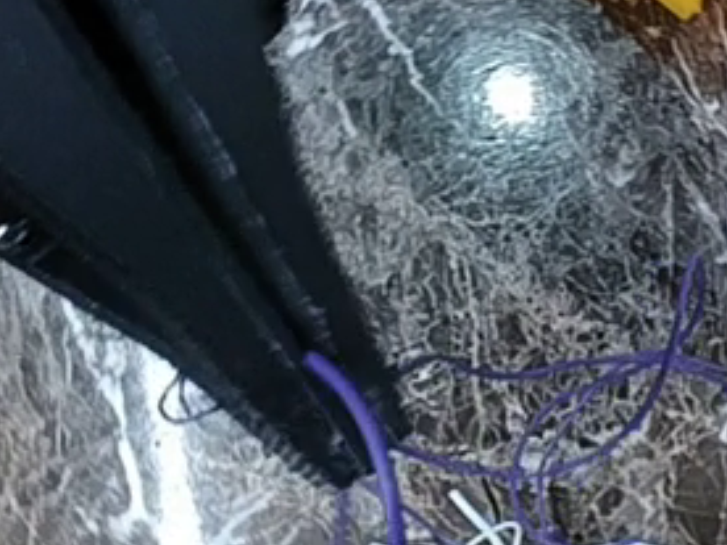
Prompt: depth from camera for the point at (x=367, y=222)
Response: About 13.4 inches

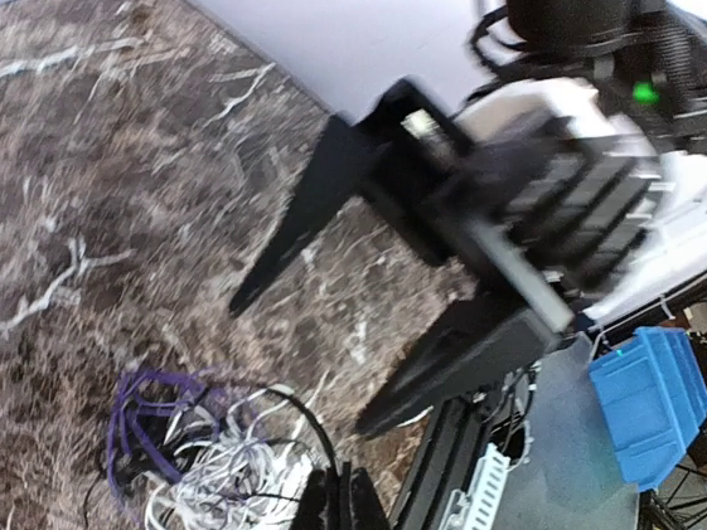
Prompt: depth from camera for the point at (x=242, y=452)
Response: About 11.7 inches

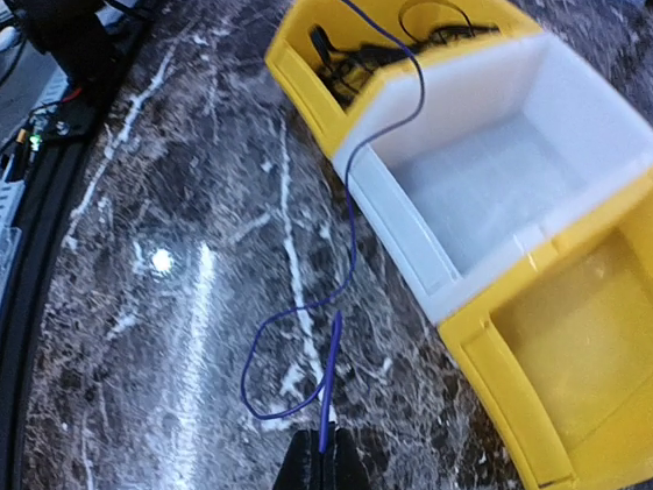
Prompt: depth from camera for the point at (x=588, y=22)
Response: About 13.8 inches

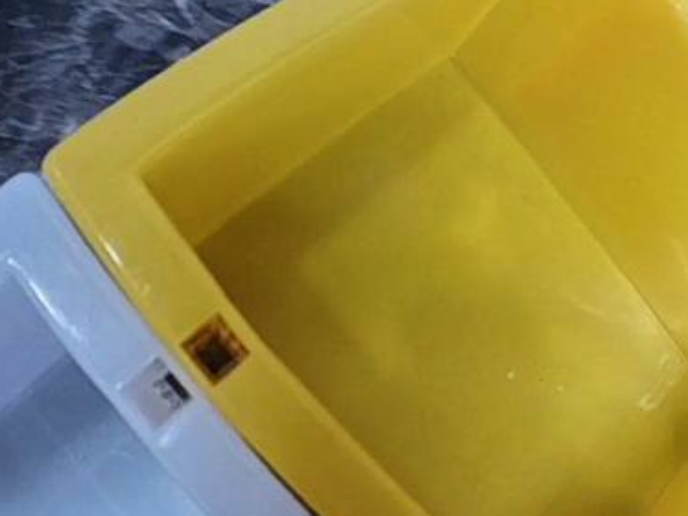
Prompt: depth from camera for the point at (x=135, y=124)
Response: About 3.3 inches

